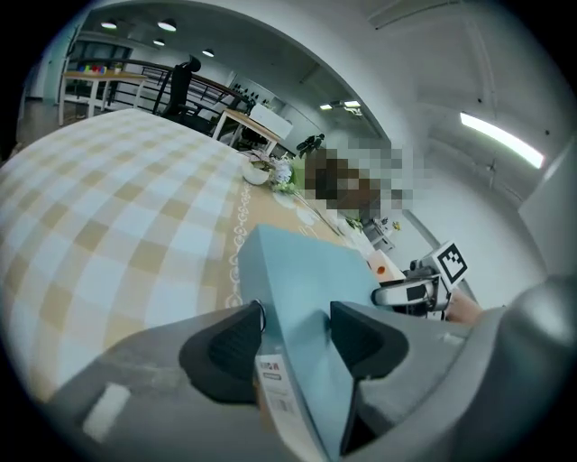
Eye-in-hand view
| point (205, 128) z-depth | 49.0 inches |
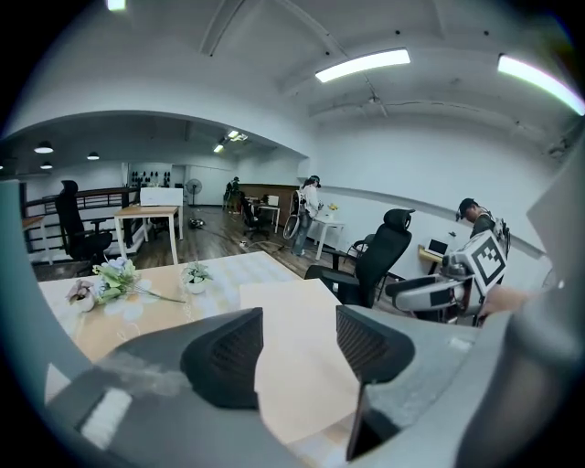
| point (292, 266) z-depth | 85.6 inches |
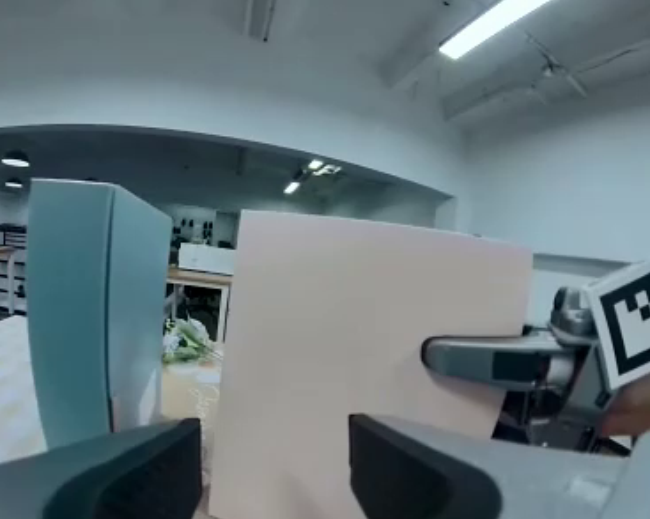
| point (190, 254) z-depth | 89.7 inches |
